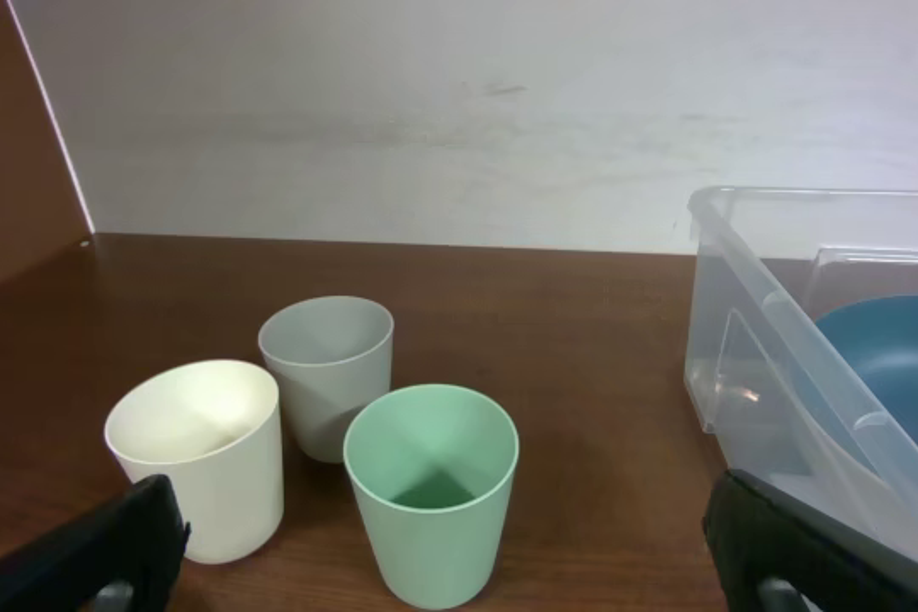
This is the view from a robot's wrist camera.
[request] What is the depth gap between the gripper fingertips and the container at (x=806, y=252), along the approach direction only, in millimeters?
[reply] Around 279 mm to go.
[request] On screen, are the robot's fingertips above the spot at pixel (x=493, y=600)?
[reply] Yes.
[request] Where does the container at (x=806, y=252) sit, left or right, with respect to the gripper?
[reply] Looks like right.
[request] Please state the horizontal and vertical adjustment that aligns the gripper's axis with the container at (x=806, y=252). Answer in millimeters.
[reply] In the gripper's own frame, pointing the fingers straight at the container at (x=806, y=252) calls for a shift of 241 mm to the right and 57 mm down.
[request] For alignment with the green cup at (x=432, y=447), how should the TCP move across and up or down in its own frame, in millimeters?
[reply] Move the gripper 9 mm to the left and 120 mm down.
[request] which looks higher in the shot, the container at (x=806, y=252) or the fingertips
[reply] The container at (x=806, y=252) is higher in the shot.
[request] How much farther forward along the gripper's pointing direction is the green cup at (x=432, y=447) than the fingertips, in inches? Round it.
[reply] Close to 6 in.
